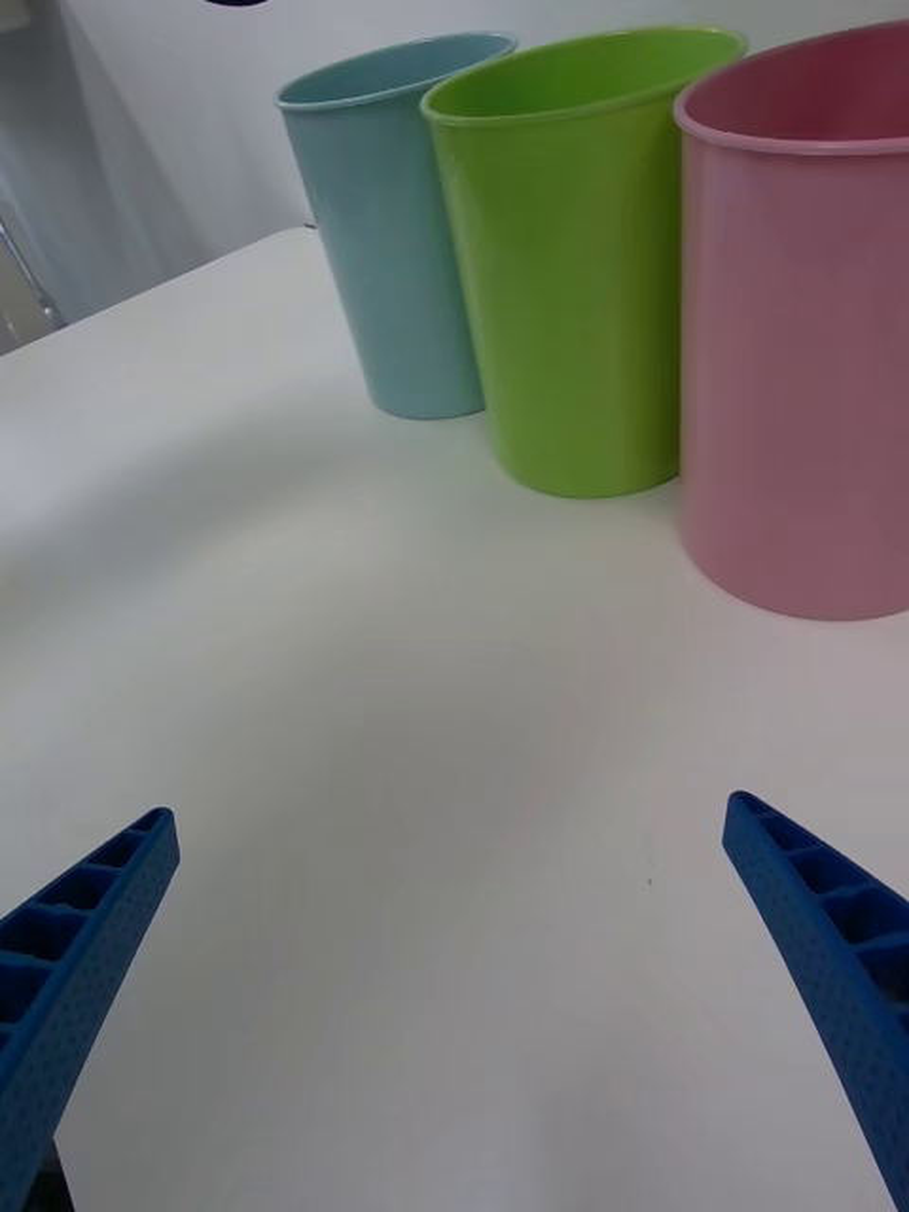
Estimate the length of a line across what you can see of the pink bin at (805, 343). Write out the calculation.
True size ≈ 28.1 cm
Edges: (791, 44), (791, 616)
Size in pixels = 616 - 44 = 572 px
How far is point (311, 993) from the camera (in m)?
0.294
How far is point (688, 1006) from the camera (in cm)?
26.6
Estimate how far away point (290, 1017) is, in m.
0.289
